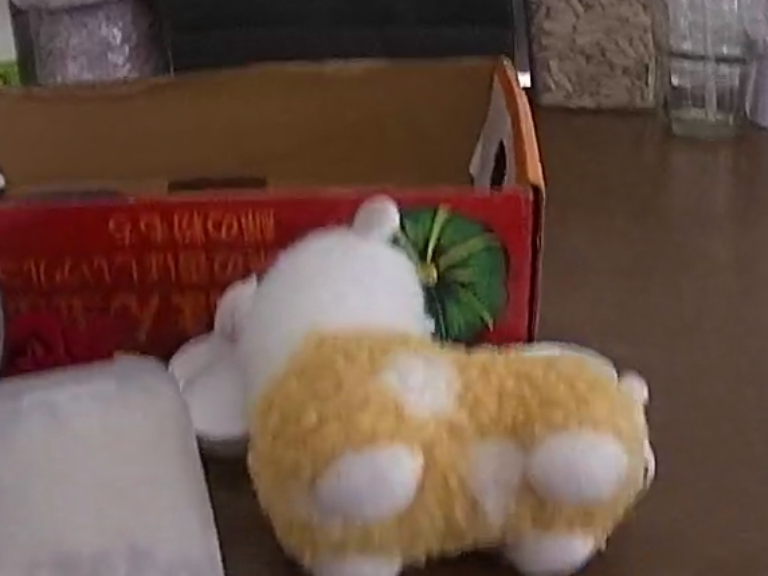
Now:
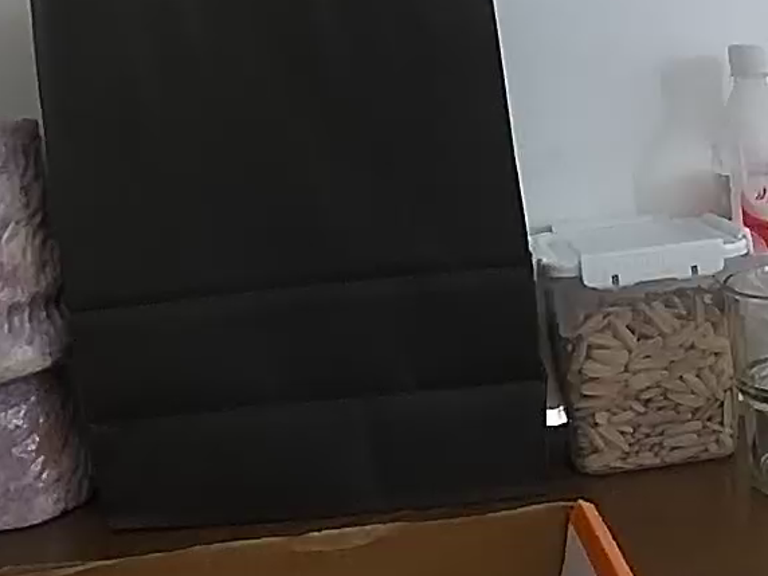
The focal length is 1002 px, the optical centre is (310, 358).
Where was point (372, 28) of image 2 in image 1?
out of view
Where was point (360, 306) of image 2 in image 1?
out of view
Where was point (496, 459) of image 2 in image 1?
hidden
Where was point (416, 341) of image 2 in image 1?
out of view
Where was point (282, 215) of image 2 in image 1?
out of view
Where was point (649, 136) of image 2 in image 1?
out of view
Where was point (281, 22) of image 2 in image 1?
out of view
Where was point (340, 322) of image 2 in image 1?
out of view
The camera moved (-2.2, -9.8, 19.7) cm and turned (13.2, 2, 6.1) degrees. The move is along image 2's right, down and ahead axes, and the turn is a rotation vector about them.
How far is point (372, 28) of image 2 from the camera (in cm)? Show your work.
In image 1: out of view, so can't triangulate
Estimated depth ≈ 48.7 cm
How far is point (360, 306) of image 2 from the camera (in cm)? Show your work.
In image 1: out of view, so can't triangulate
Estimated depth ≈ 52.3 cm
